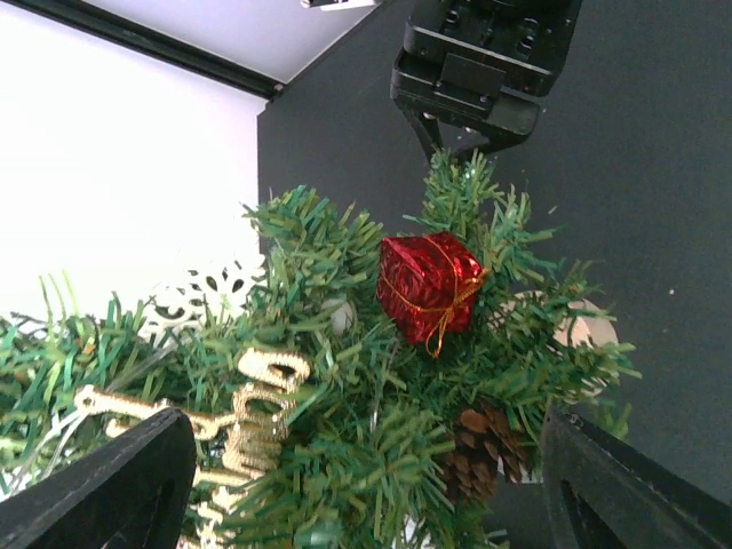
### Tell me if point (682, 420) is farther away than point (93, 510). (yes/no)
Yes.

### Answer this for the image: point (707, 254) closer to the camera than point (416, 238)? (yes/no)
No.

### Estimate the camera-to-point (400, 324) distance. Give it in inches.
About 7.3 inches.

